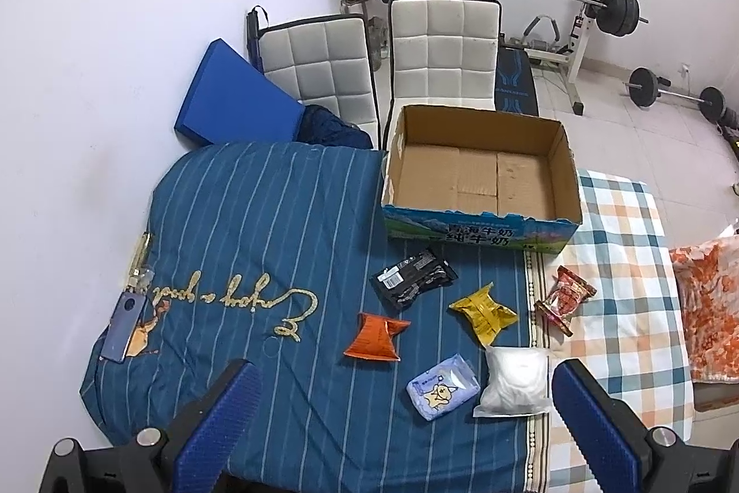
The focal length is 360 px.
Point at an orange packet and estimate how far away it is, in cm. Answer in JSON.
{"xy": [378, 337], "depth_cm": 51.6}
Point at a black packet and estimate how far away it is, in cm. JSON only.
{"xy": [415, 277], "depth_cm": 59.0}
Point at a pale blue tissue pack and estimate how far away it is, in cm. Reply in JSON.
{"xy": [442, 386], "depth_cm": 49.7}
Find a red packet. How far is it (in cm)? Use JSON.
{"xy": [565, 299], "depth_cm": 54.7}
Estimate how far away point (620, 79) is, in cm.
202.5
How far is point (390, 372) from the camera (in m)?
0.533
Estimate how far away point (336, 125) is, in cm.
111.0
